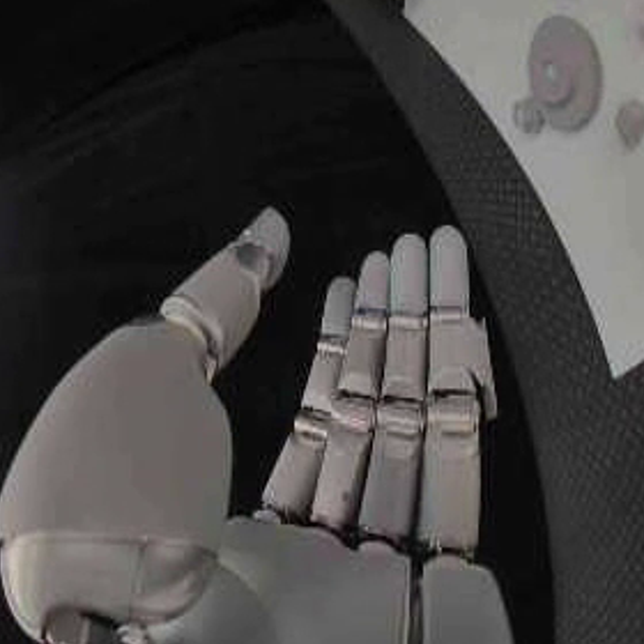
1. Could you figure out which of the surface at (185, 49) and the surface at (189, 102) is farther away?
The surface at (185, 49)
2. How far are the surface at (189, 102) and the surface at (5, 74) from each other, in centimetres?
104.2 centimeters
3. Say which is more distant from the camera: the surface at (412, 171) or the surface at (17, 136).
The surface at (17, 136)
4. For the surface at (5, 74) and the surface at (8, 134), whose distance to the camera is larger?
The surface at (8, 134)
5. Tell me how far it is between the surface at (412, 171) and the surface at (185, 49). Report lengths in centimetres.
117.9 centimeters
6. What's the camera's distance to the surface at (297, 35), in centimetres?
114.5 centimeters
